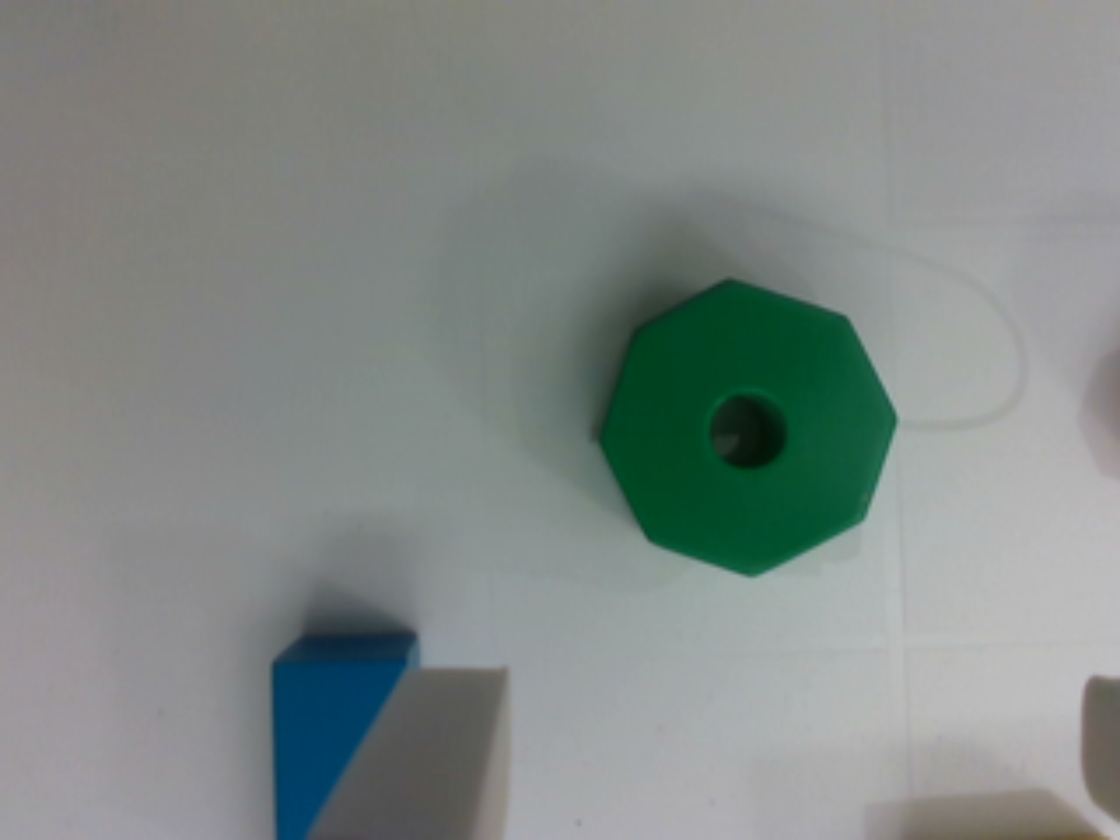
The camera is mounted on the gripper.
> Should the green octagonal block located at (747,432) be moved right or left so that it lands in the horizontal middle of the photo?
left
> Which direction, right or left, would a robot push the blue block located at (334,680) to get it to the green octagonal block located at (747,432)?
right
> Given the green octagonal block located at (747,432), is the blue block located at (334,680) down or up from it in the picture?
down
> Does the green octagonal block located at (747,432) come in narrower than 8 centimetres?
Yes
